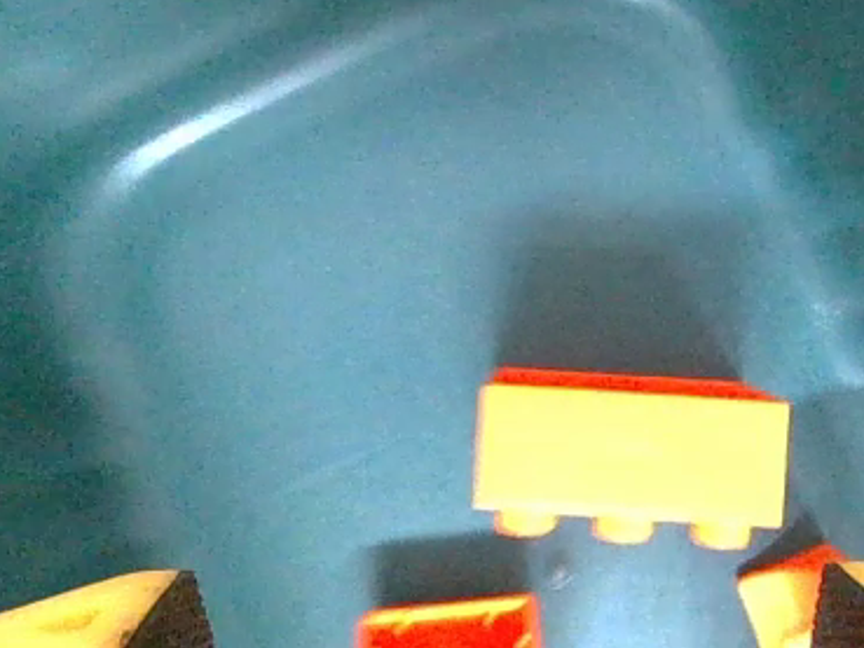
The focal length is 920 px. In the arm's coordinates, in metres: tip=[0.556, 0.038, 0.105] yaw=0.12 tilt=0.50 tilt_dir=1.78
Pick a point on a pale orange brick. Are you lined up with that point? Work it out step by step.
Pale orange brick: pixel (628, 452)
Spot straight below the gripper: (523, 512)
Offset right in the picture ≈ 0.016 m
Offset up in the picture ≈ 0.009 m
Picture right, in the arm's axes = (cos(yaw), sin(yaw)) = (cos(0.12), sin(0.12)) = (0.993, 0.120)
Picture up, in the arm's axes = (-sin(yaw), cos(yaw)) = (-0.120, 0.993)
Move = offset right × picture right + offset up × picture up = 0.016 × (0.993, 0.120) + 0.009 × (-0.120, 0.993) = (0.015, 0.011) m
Goal = tip + move = (0.556, 0.038) + (0.015, 0.011) = (0.571, 0.049) m
Distance to move = √(0.015² + 0.011²) = 0.019 m
Lined up (within 0.02 m)? 0.019 < 0.02, so yes
